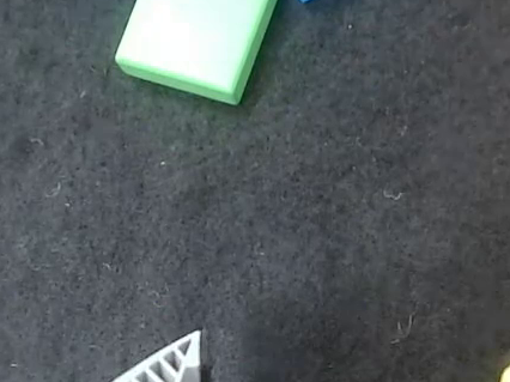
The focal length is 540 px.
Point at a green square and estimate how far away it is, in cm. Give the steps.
Pixel: (192, 38)
Edges: (133, 9), (259, 45)
Span in the image = √((259 − 133)² + (45 − 9)²) = 131 px
Physical span ≈ 3.5 cm
Depth = focal length × physical span / span in the image = 540 × 3.5 / 131 = 14.4 cm
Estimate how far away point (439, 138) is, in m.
0.135
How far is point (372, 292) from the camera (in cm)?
13.4
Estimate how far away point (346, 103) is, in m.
0.141
